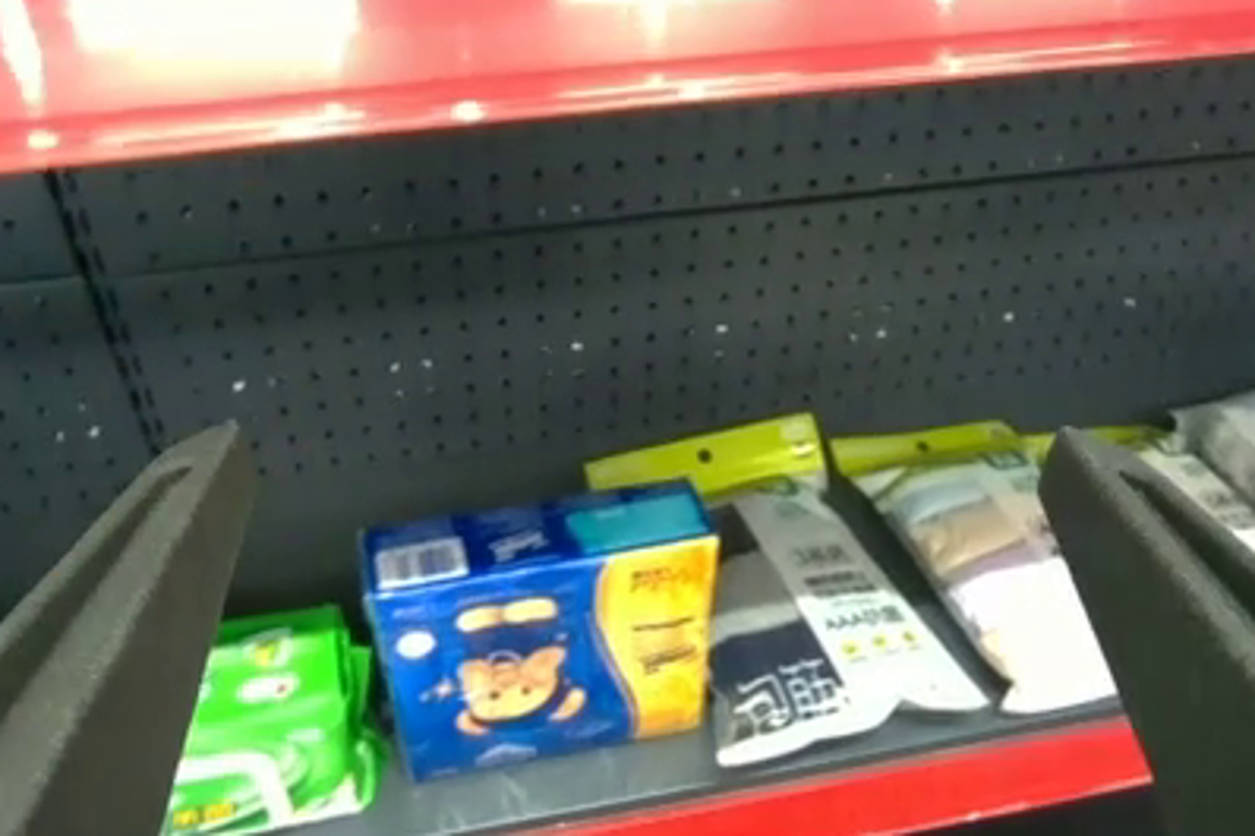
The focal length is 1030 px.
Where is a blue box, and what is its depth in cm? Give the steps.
Location: (534, 635)
Edges: (380, 657), (706, 600)
Size in pixels = sqrt((706 - 380)**2 + (657 - 600)**2) = 331 px
Real size ~ 15.5 cm
Depth = focal length * real size / size in pixels = 1030 * 15.5 / 331 = 48.2 cm
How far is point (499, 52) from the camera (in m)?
0.241
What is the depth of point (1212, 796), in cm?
9.6
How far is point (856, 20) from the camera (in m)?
0.251
